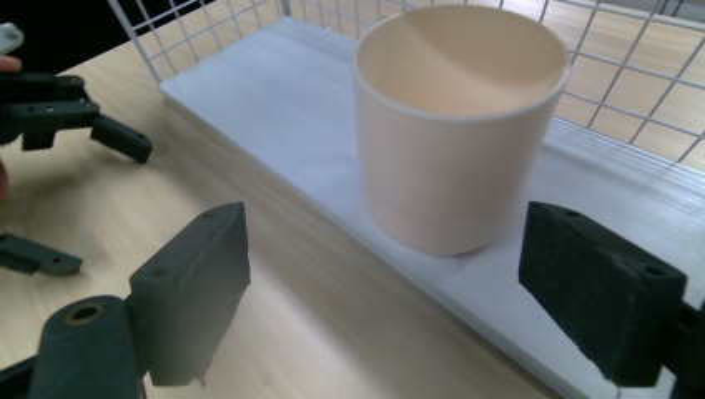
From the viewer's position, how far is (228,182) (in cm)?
25.7

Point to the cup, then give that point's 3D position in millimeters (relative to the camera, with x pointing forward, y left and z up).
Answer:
(459, 133), at (122, -36, 22)

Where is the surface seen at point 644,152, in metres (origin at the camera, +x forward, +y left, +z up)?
(0.218, -0.178, 0.029)

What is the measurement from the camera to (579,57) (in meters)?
0.307

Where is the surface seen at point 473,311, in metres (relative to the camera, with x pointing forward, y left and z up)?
(0.167, -0.056, -0.052)

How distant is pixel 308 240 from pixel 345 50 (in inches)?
7.70

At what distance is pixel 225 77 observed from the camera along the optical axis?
320 millimetres

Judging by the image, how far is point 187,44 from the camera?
39.0 centimetres

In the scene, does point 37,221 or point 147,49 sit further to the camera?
point 147,49

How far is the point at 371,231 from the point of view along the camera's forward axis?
0.201 m

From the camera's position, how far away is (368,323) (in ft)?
0.602

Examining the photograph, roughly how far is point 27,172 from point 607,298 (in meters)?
0.376

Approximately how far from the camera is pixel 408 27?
0.166m

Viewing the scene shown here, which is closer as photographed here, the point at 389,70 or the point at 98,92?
the point at 389,70

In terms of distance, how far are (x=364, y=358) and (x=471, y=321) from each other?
0.177 feet

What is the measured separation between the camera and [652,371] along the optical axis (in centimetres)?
6.8

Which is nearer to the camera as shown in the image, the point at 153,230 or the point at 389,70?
the point at 389,70
